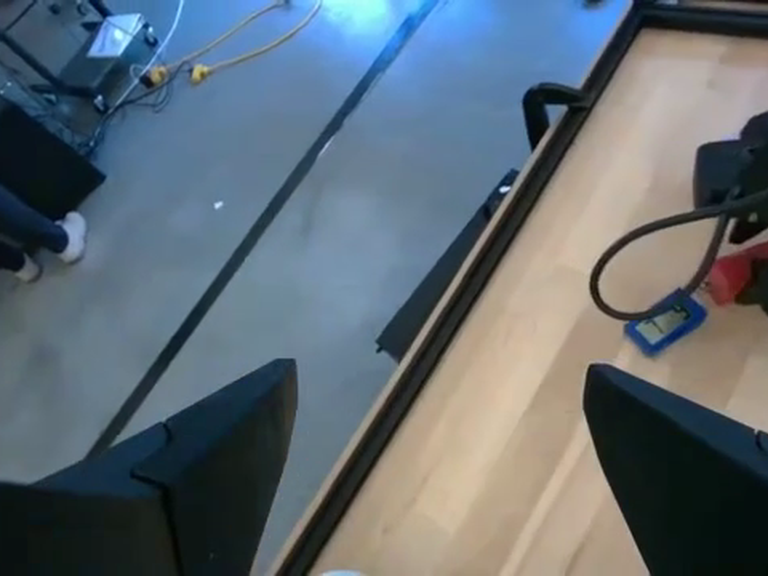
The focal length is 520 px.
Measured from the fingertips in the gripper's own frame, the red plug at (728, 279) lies 27 cm to the right, 8 cm down and 31 cm forward.
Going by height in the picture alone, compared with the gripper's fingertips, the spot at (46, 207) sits higher.
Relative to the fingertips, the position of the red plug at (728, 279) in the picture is higher.
